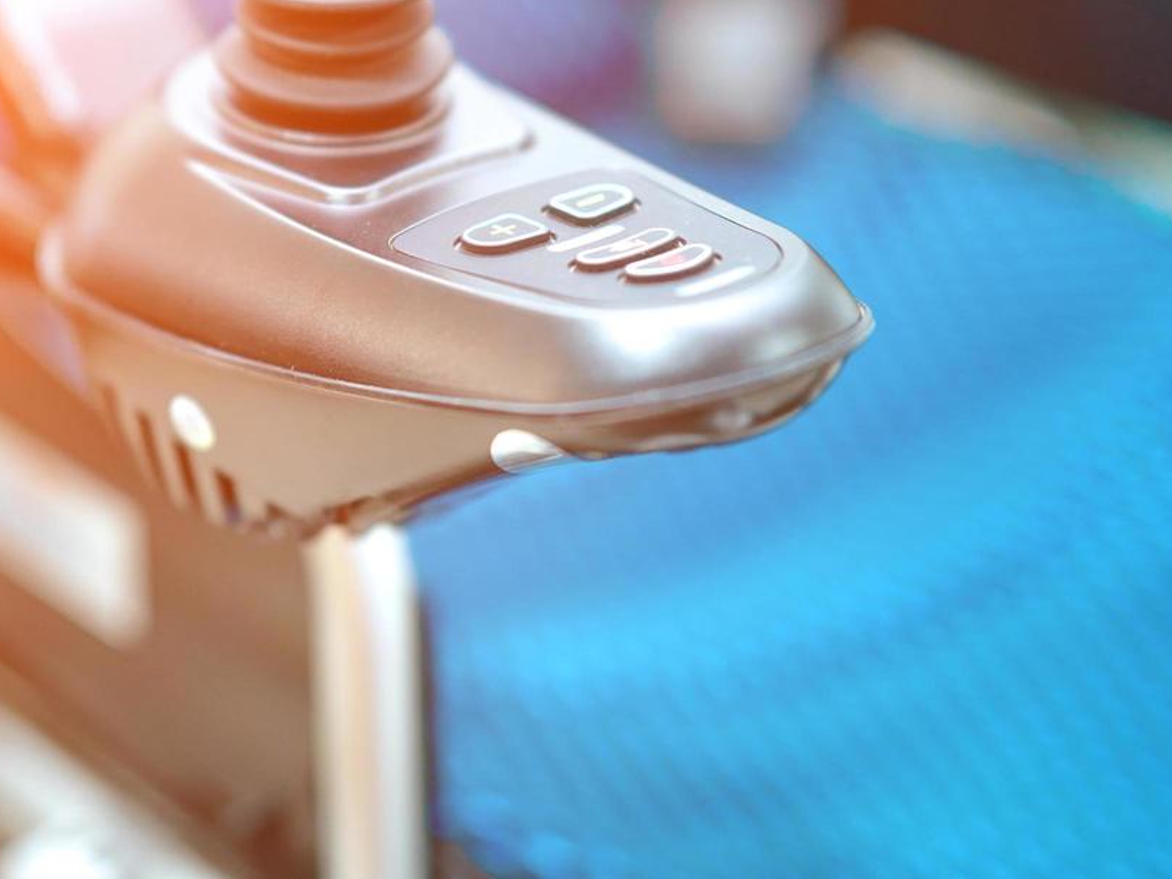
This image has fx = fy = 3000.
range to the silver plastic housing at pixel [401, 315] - 0.502 m
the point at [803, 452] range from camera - 0.819 m
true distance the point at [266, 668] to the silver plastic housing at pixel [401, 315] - 0.179 m
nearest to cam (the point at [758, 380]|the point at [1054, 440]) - the point at [758, 380]
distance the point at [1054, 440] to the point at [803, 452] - 0.068 m
